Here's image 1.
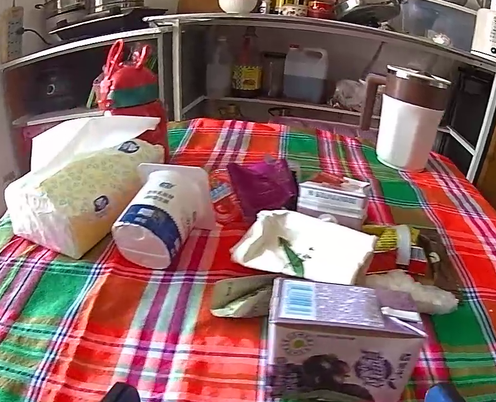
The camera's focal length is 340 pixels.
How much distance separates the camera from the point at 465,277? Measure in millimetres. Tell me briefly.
Somewhere near 239 millimetres.

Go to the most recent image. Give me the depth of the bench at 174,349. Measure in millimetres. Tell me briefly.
It's about 184 millimetres away.

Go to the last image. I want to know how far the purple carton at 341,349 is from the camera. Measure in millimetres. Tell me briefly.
Close to 135 millimetres.

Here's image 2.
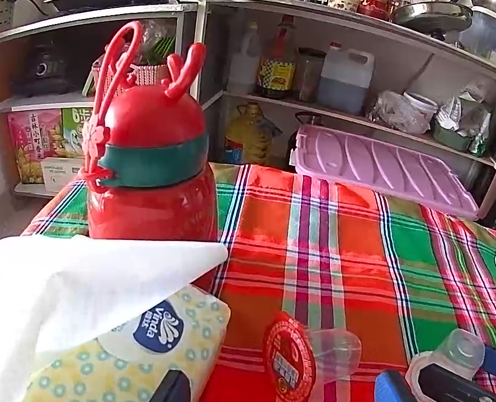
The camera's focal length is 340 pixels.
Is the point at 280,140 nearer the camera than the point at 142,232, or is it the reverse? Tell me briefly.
the point at 142,232

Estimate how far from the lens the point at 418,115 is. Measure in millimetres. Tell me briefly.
It's 1001 millimetres away.

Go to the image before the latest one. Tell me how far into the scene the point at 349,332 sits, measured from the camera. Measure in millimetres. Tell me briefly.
The depth is 132 millimetres.

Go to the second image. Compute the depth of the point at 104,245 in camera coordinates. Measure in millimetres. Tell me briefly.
The depth is 120 millimetres.

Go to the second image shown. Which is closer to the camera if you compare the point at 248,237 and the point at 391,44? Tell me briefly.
It looks like the point at 248,237 is nearer.

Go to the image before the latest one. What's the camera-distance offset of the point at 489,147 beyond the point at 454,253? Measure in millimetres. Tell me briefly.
Roughly 808 millimetres.

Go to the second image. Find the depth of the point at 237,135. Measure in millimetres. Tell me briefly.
Maybe 1221 millimetres.

